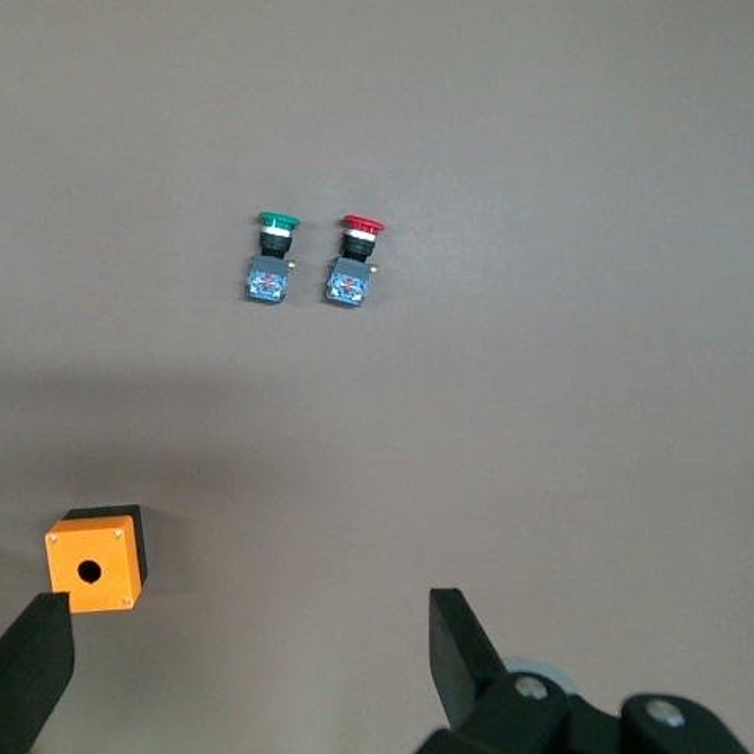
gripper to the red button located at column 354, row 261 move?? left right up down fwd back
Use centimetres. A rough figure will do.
Head 7 centimetres to the right, 12 centimetres up and 40 centimetres forward.
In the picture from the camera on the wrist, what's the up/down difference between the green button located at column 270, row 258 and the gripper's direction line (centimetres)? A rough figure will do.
Looks like 12 centimetres up.
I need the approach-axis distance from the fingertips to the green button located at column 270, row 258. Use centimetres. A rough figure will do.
Roughly 40 centimetres.
